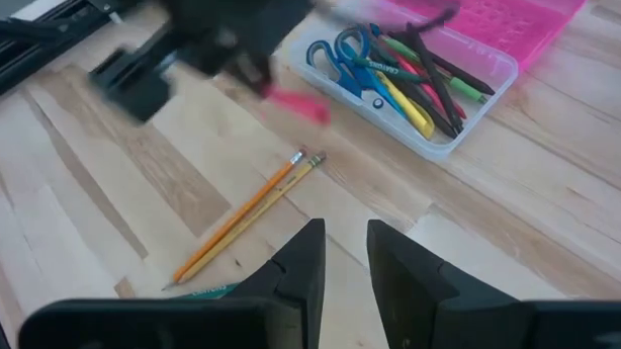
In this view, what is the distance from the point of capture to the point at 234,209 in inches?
13.17

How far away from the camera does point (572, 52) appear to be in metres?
0.357

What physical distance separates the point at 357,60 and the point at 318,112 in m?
0.072

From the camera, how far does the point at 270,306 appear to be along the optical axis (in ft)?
0.114

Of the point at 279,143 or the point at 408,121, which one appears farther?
the point at 279,143

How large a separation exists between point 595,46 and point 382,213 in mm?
311

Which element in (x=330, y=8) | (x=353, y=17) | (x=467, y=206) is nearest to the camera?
(x=467, y=206)

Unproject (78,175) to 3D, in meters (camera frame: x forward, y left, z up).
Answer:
(0.388, 0.275, -0.001)

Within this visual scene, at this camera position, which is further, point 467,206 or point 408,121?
point 408,121

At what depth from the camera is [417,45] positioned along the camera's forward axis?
361 mm

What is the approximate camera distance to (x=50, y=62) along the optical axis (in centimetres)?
49.9

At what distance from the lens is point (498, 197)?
29.8cm

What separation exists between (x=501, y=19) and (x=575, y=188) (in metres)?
0.222

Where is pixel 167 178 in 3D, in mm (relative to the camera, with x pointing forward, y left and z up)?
(366, 159, -5)

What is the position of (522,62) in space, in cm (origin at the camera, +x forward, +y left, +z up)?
(35.5, -23.4, 12.4)

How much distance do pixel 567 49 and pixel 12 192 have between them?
0.667m

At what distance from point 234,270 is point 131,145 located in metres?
0.212

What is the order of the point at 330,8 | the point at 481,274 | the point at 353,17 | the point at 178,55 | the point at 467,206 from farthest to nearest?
the point at 330,8 → the point at 353,17 → the point at 467,206 → the point at 481,274 → the point at 178,55

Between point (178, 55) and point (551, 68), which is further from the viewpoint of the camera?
point (551, 68)

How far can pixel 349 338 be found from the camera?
265 millimetres

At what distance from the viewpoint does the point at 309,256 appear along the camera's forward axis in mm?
76

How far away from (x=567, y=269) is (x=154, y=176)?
40.9 cm

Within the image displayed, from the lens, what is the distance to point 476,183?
30.7 cm
